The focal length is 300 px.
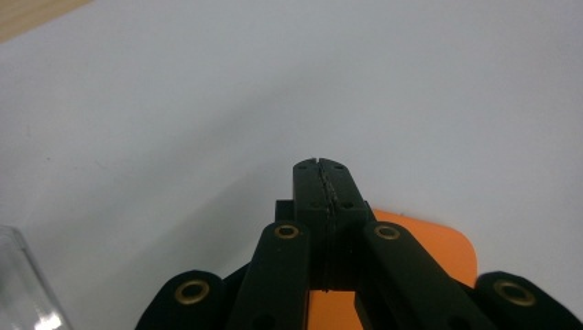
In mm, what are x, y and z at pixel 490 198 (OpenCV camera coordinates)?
(112, 19, 168)

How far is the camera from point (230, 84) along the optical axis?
18.8cm

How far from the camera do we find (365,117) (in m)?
0.183

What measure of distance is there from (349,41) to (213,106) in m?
0.103

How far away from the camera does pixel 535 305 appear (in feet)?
0.178

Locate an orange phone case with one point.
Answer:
[428,241]

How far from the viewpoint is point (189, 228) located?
15.5 centimetres

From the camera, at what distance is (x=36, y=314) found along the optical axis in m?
0.138

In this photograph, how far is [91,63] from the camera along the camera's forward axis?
0.623ft

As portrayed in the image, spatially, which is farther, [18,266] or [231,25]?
[231,25]

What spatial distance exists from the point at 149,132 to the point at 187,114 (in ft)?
0.080

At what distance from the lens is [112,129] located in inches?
6.84

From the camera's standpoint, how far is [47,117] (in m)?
0.175

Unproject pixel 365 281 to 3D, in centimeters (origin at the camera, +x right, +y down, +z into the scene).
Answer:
(1.8, 2.9, 7.4)

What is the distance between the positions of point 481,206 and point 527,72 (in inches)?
4.25

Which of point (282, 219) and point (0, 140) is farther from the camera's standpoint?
point (0, 140)

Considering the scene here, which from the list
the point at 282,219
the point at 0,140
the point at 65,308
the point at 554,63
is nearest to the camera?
the point at 282,219

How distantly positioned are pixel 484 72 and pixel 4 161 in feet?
0.975
